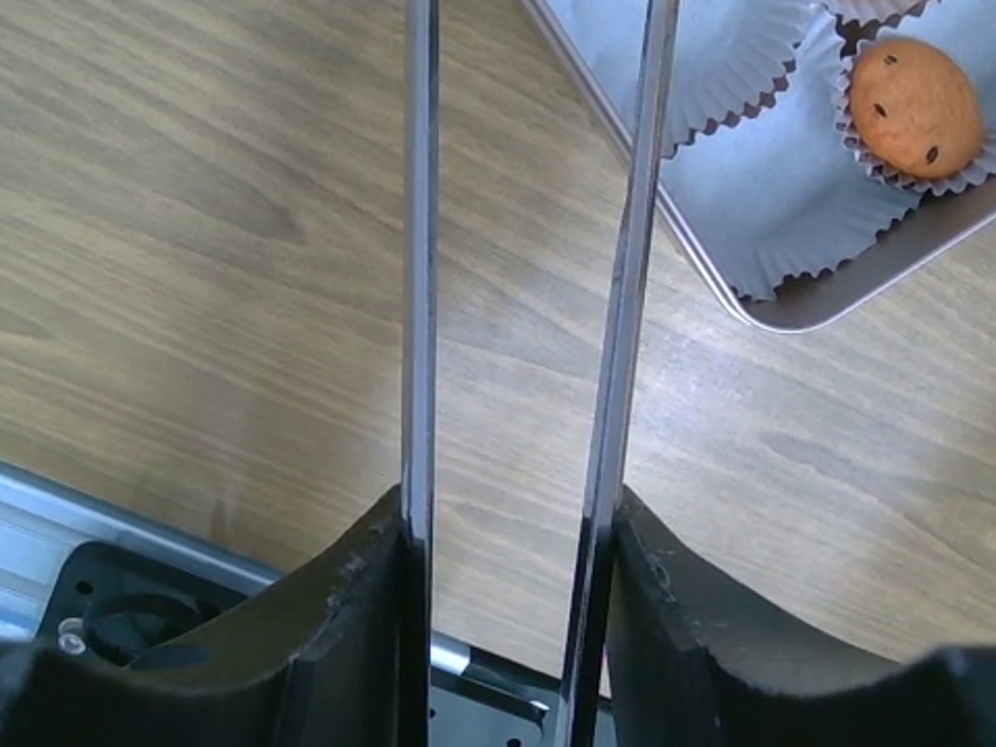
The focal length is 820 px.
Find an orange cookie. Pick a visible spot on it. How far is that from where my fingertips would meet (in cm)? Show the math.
Where the fingertips would meet: pixel (508, 500), depth ≈ 14.9 cm
Orange cookie: pixel (915, 111), depth ≈ 22.1 cm
Forward = object depth − fingertip depth = 22.1 − 14.9 = 7.2 cm
Right of the fingertips ≈ 11.1 cm
Down from the fingertips ≈ -9.8 cm
Total distance = √(forward² + right² + down²) = √(7.2² + 11.1² + (-9.8)²) = 16.5 cm
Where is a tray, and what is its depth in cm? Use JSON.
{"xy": [805, 304], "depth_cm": 22.5}
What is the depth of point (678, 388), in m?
0.29
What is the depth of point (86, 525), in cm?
29.7
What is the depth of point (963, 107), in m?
0.22
